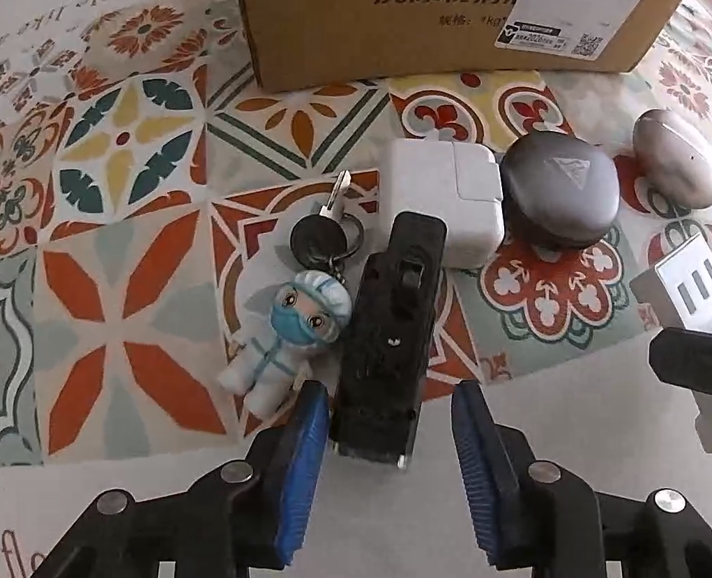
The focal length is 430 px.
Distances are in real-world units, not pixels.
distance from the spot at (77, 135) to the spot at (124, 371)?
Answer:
13.5 centimetres.
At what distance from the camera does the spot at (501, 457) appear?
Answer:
8.0 centimetres.
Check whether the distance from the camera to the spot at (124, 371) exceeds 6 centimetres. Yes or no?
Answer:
Yes.
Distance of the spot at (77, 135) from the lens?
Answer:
18.6 centimetres.
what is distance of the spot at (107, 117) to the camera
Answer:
18.9 centimetres.
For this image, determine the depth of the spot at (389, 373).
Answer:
11.6 centimetres.
